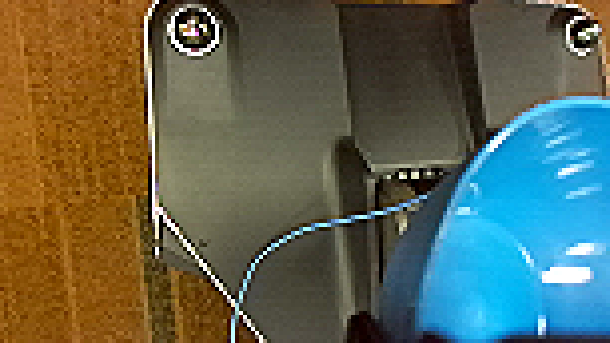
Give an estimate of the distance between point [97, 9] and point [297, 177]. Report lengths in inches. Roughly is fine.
About 20 in
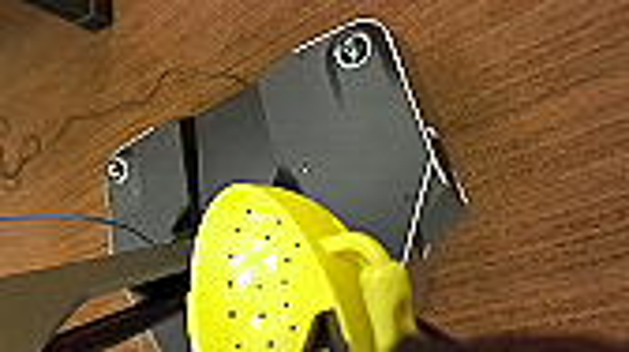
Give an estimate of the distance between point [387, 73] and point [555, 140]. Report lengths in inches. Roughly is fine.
About 15 in
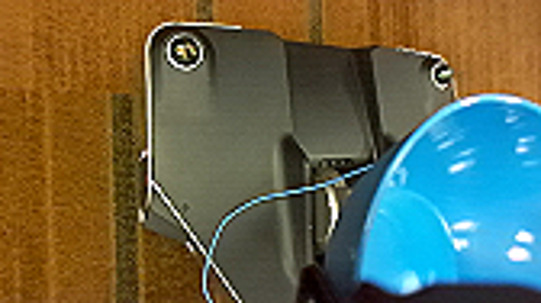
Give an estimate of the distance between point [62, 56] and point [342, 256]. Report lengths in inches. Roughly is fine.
About 29 in
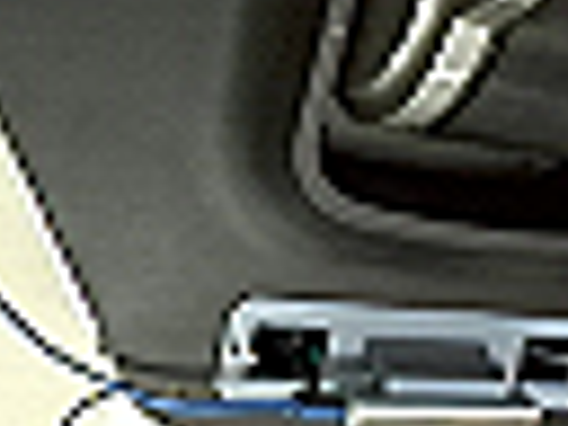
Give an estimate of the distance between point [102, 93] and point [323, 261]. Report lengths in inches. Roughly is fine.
About 5 in
